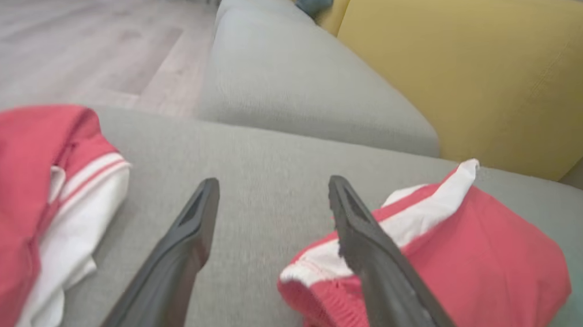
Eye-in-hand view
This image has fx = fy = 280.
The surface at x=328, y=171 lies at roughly 34.1 centimetres from the camera.
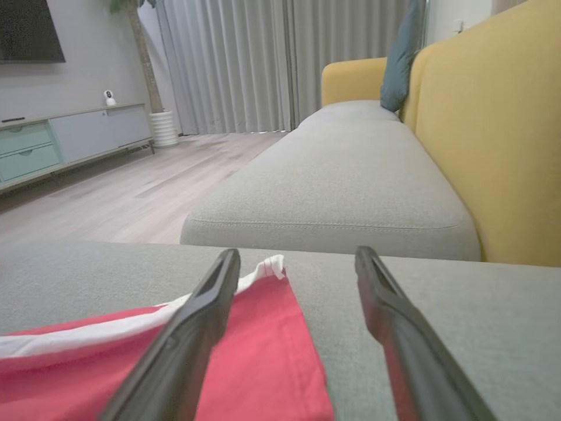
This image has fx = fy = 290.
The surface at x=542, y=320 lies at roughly 19.8 centimetres from the camera.
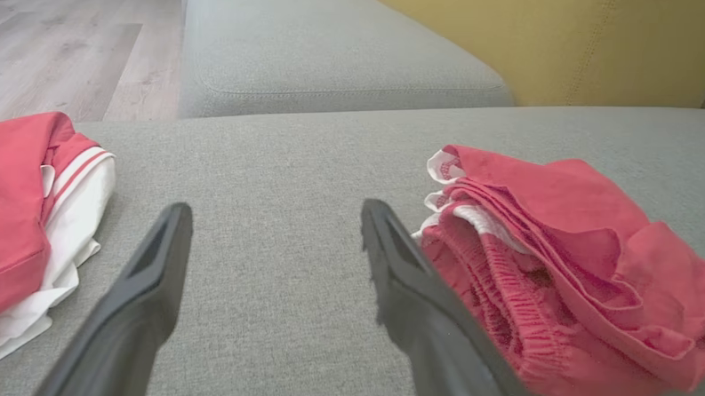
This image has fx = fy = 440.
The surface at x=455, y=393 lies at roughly 6.7 centimetres from the camera.
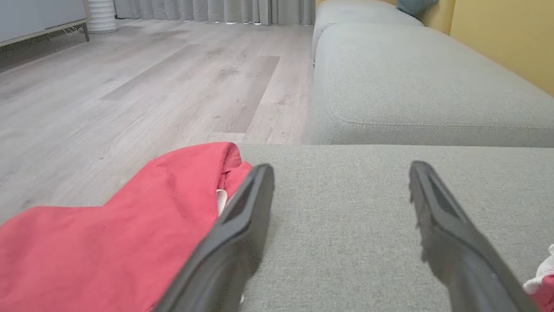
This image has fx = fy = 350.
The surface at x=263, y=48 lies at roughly 268.2 centimetres from the camera.
